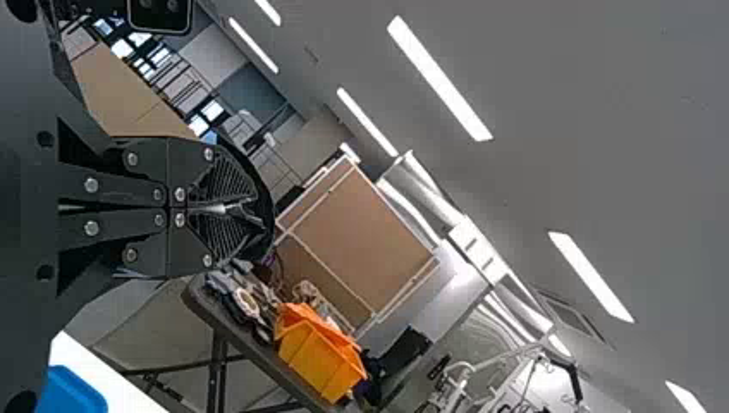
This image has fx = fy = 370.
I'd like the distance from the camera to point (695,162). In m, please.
around 1.908 metres
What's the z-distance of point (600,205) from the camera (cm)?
around 274.7 centimetres
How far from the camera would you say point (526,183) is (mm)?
around 3288 millimetres
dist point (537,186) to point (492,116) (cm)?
around 77.0 centimetres
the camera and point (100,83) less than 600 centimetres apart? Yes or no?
yes
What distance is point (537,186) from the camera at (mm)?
around 3207 millimetres
